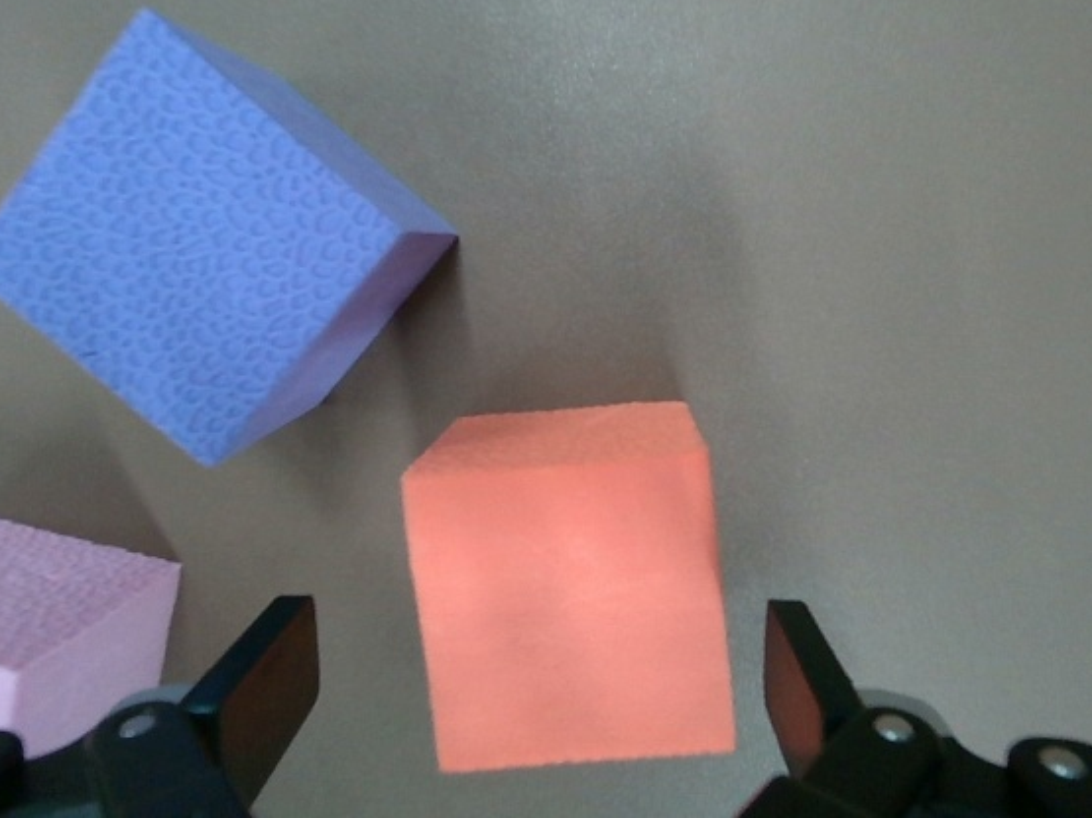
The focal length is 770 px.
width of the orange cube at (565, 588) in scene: 0.058 m
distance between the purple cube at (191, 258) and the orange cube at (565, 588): 0.092 m
